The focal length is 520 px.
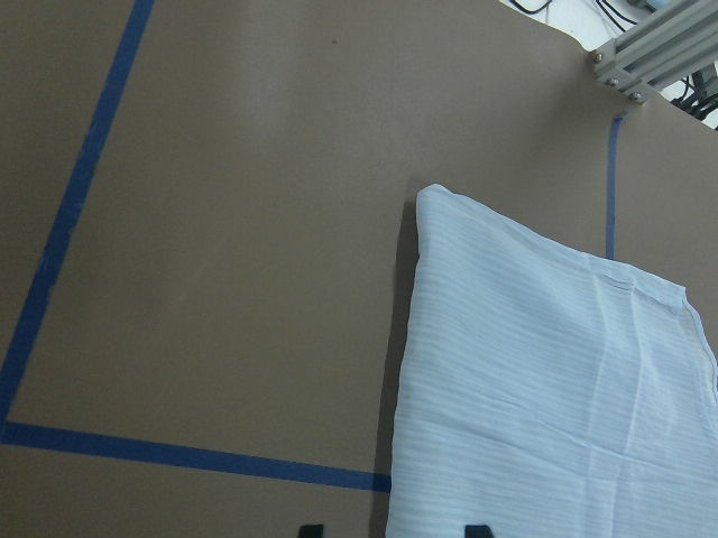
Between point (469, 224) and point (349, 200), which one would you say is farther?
point (469, 224)

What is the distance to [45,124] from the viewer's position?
275 millimetres

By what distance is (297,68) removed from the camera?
35.1 cm

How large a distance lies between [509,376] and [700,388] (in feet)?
0.718

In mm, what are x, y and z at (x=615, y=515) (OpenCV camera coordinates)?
(191, 182, 388)

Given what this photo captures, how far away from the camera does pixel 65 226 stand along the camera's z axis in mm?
269

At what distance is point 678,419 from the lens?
0.438 meters

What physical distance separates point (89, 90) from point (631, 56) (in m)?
0.430

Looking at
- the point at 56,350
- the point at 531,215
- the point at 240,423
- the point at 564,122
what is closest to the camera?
the point at 56,350

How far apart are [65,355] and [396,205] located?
8.63 inches

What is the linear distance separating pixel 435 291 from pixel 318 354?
3.75 inches

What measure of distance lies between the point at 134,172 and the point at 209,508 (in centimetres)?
18.6

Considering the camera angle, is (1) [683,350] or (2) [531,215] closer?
(2) [531,215]

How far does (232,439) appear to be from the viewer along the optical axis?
0.283m

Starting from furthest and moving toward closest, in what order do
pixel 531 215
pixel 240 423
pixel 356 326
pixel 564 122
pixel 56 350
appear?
pixel 564 122 > pixel 531 215 > pixel 356 326 > pixel 240 423 > pixel 56 350

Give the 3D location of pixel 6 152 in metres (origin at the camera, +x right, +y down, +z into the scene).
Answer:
(-0.180, -0.061, 0.264)

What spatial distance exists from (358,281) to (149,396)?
14.0cm

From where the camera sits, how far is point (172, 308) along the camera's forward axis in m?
0.284

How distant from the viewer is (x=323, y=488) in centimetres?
29.9

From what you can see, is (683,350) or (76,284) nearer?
(76,284)

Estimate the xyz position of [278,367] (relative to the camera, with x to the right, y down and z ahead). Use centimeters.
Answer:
(-4.7, 5.5, 30.3)

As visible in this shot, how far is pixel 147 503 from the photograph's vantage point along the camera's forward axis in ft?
0.849

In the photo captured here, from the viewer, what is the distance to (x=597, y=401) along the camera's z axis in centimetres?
40.2
